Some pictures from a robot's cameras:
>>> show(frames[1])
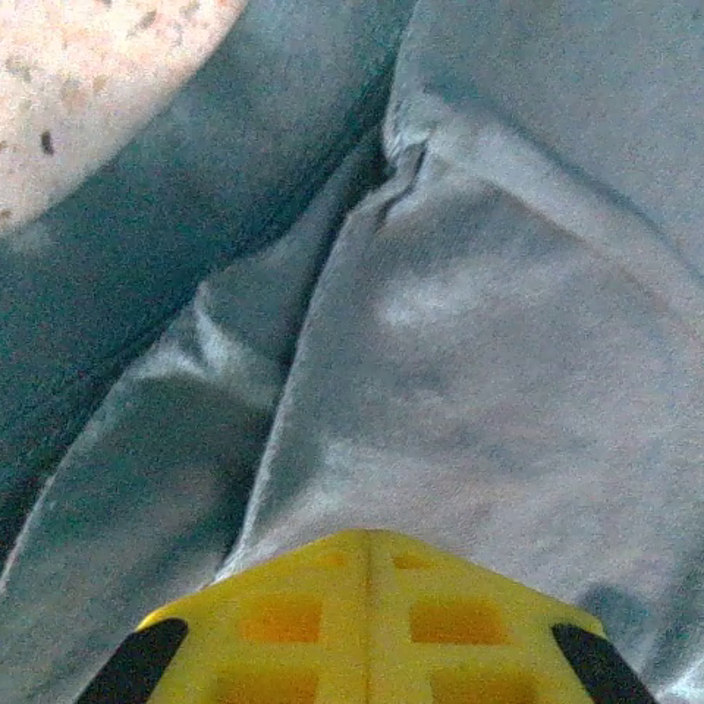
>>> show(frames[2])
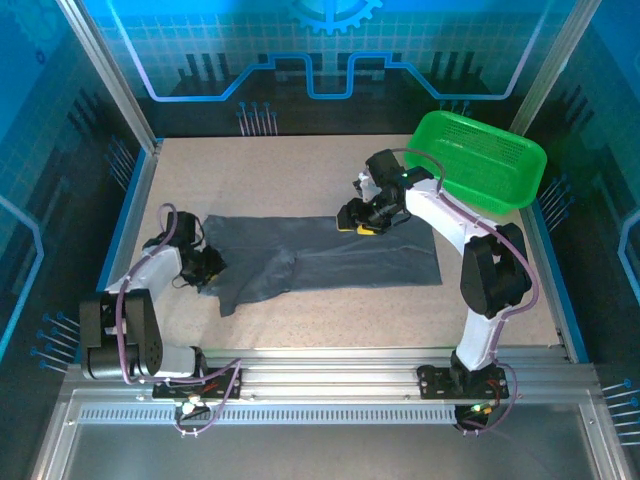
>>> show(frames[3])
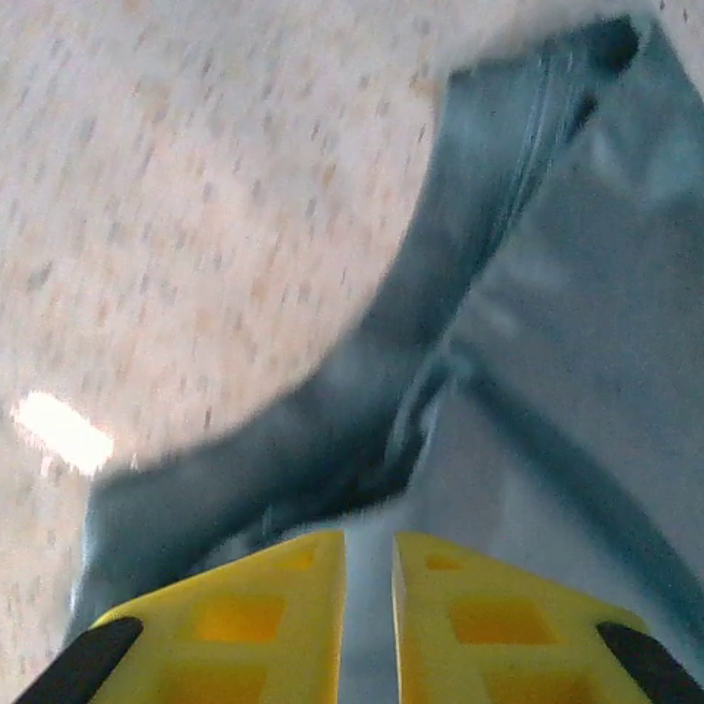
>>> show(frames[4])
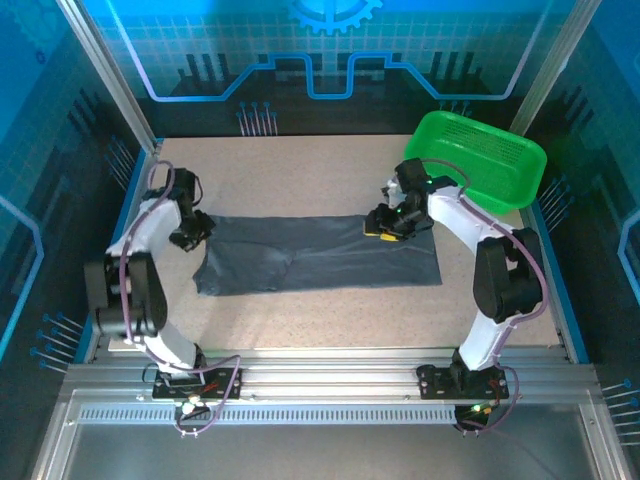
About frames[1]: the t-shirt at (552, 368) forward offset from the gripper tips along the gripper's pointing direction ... 5.2 cm
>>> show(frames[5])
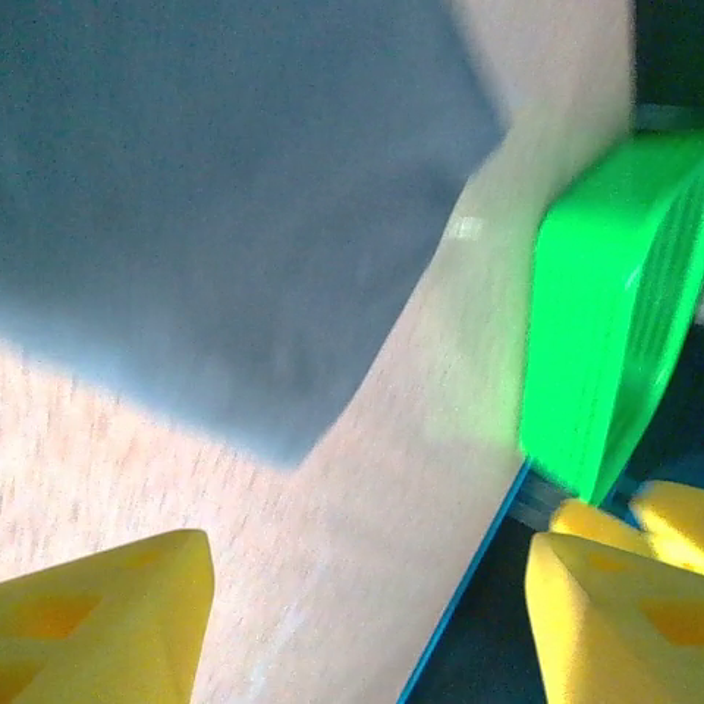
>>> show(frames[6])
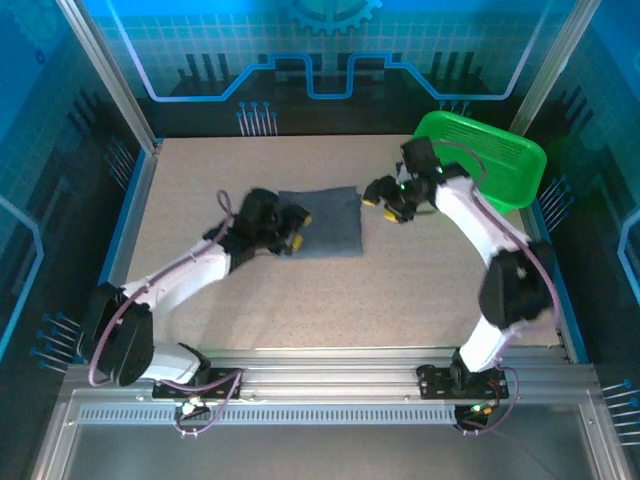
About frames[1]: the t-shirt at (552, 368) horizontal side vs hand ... right
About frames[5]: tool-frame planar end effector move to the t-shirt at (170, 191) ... left by 6.5 cm / up by 3.5 cm
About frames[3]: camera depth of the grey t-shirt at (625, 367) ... 17.2 cm
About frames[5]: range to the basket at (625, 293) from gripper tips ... 38.4 cm
